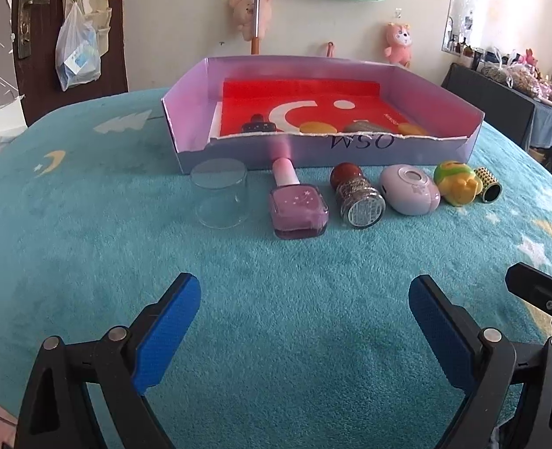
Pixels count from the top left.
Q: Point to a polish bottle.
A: column 297, row 204
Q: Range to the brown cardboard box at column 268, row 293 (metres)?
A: brown cardboard box not visible
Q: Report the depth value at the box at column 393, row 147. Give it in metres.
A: 0.217 m
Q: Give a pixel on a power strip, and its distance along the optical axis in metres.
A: no power strip in view
